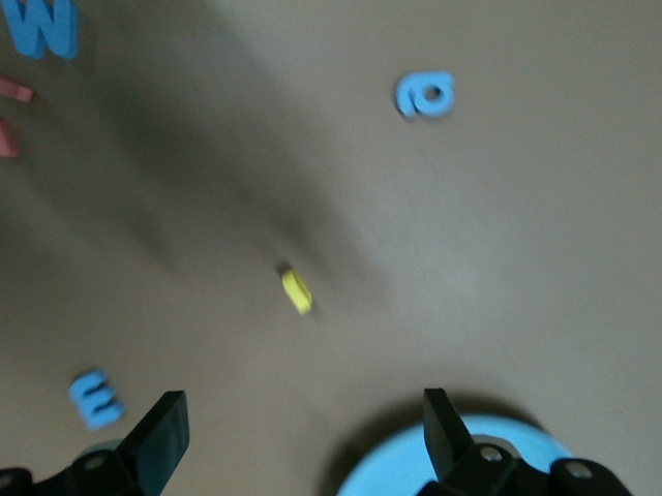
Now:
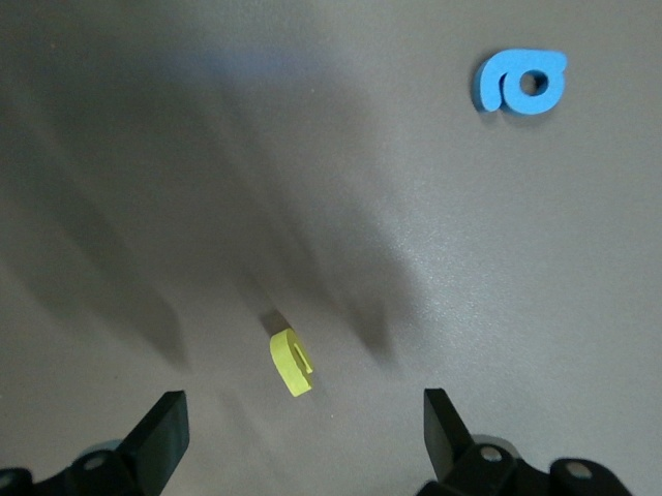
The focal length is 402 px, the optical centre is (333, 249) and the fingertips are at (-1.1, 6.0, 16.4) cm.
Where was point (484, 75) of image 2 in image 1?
[400, 91]
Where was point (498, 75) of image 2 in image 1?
[409, 91]
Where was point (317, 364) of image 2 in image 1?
[314, 291]
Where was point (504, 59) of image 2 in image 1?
[411, 79]
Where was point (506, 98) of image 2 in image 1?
[416, 105]
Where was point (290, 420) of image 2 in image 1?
[300, 336]
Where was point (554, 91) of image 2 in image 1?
[448, 98]
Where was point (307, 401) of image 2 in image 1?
[311, 320]
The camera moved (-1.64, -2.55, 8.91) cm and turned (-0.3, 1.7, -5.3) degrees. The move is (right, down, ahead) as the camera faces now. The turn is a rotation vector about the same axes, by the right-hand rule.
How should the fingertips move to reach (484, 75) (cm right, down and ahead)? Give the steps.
Match in image 1: (400, 91)
Lens distortion: small
Without the rotation = (400, 91) rotated by (0.3, -1.7, 5.3) degrees = (402, 96)
Parallax in x = 402 - 484 = -82 px
Pixels from centre = 402 - 333 = 69 px
Depth = (focal length × move right - pixels from centre × move ahead) / parallax = (402 × (-1.64) - 69 × 8.91) / (-82) = (-659.28 - 614.79) / (-82) = -1274.07 / (-82) = 15.5 cm
Right of the camera = (x - centre x) × depth / focal length = (484 - 333) × 15.5 / 402 = 5.8 cm
Down from the camera = (y - centre y) × depth / focal length = (75 - 249) × 15.5 / 402 = -6.7 cm
Offset = (right, down, depth) - fingertips = (5.8, -6.7, 15.5) - (-1.1, 6.0, 16.4) = (6.9, -12.7, -0.9) cm
If I closed now, would that point be between the fingertips? no
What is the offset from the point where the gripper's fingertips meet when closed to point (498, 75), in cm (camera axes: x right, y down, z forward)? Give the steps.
Match in image 1: (409, 91)
Lens distortion: small
Without the rotation = (409, 91) rotated by (0.3, -1.7, 5.3) degrees = (411, 97)
Parallax in x = 411 - 498 = -87 px
Pixels from centre = 411 - 333 = 78 px
Depth = (focal length × move right - pixels from centre × move ahead) / parallax = (402 × (-1.64) - 78 × 8.91) / (-87) = (-659.28 - 694.98) / (-87) = -1354.26 / (-87) = 15.6 cm
Right of the camera = (x - centre x) × depth / focal length = (498 - 333) × 15.6 / 402 = 6.4 cm
Down from the camera = (y - centre y) × depth / focal length = (75 - 249) × 15.6 / 402 = -6.8 cm
Offset = (right, down, depth) - fingertips = (6.4, -6.8, 15.6) - (-1.1, 6.0, 16.4) = (7.5, -12.8, -0.8) cm
If I closed now, would that point be between the fingertips? no
